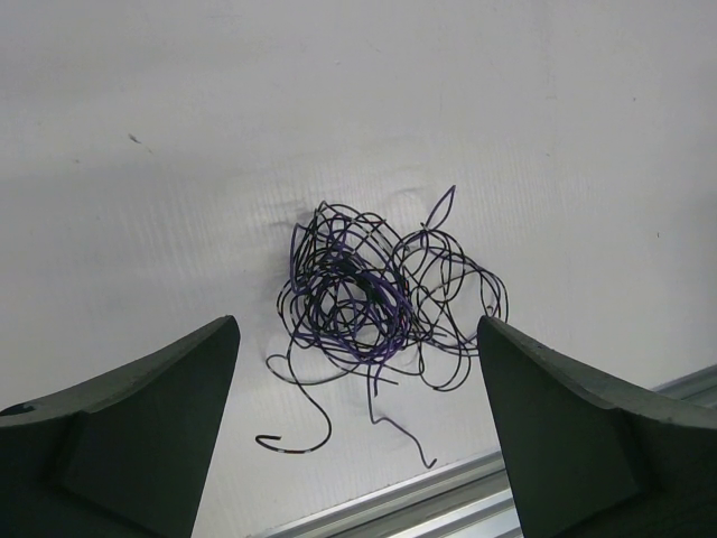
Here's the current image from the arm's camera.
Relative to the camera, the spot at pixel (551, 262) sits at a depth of 13.9 inches.
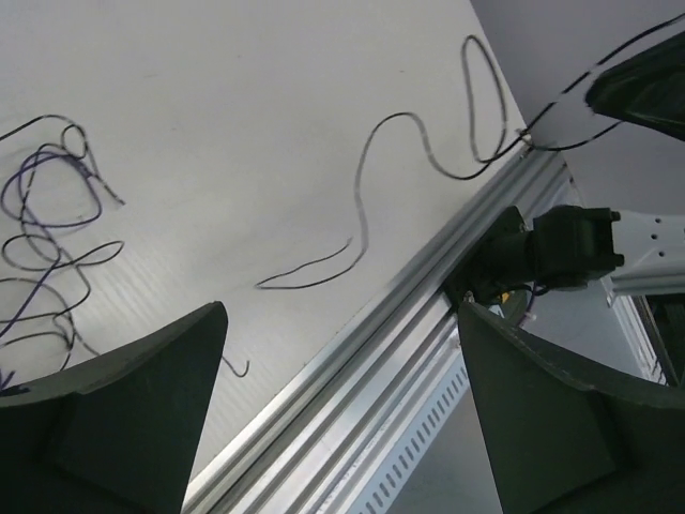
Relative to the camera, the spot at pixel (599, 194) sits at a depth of 28.2 inches.
